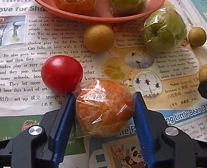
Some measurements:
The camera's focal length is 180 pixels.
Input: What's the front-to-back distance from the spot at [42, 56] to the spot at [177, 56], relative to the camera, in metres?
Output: 0.033 m
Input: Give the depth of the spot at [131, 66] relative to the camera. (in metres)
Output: 0.160 m
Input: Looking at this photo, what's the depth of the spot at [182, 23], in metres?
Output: 0.149 m
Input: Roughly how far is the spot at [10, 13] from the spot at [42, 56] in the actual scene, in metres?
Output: 0.064 m
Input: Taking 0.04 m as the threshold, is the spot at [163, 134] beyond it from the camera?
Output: yep
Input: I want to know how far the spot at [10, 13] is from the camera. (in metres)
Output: 0.152 m
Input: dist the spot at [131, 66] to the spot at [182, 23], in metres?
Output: 0.064 m
